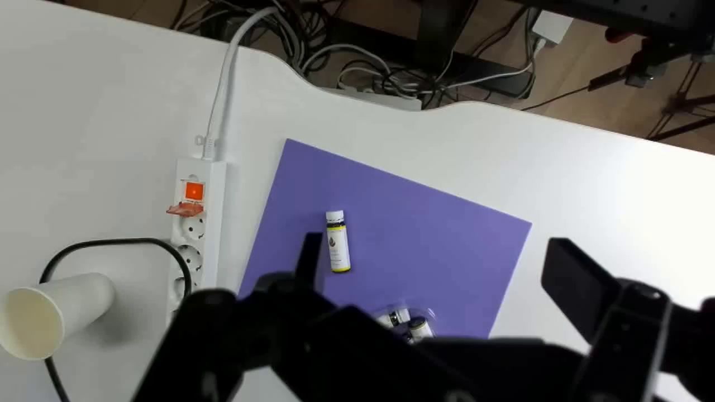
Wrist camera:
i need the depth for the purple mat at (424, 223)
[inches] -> 20.5 inches
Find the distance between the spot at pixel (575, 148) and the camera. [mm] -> 495 millimeters
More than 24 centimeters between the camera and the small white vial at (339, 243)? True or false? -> true
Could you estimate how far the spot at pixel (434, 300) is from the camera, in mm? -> 531 millimeters
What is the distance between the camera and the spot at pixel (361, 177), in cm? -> 52.1 centimeters
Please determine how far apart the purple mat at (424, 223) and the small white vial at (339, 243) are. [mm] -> 111 millimeters
